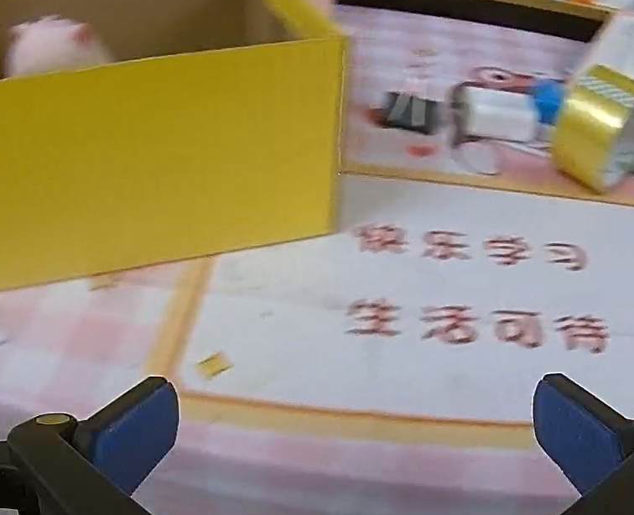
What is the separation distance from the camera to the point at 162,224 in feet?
1.026

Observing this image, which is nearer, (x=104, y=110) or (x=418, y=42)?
(x=104, y=110)

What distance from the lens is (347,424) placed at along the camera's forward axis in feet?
0.849

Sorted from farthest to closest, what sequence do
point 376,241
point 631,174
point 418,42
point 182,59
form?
point 418,42 → point 631,174 → point 376,241 → point 182,59

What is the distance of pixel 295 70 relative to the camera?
0.281 meters

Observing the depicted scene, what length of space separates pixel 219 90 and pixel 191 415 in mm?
144

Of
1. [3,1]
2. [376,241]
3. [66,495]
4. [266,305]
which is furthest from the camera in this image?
[3,1]

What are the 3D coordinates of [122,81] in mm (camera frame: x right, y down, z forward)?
(-86, -76, 257)

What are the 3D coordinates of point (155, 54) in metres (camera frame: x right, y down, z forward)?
(-0.127, -0.156, 0.458)

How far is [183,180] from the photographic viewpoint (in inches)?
11.82

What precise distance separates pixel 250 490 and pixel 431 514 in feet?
0.250

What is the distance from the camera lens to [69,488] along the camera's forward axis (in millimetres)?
77

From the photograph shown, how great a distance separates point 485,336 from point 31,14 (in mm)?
382

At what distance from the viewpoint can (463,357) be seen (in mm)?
290

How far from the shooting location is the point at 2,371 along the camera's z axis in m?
0.267

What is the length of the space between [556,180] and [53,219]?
327 mm

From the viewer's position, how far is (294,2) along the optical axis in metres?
0.338

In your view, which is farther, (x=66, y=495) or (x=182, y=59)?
(x=182, y=59)

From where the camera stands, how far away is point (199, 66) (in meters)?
0.265

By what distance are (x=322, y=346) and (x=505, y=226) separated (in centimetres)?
15.1

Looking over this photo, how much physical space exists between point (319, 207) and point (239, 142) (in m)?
0.064

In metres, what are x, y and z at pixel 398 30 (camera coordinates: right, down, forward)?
(0.085, -0.241, 0.631)

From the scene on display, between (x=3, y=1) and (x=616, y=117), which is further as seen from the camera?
(x=3, y=1)
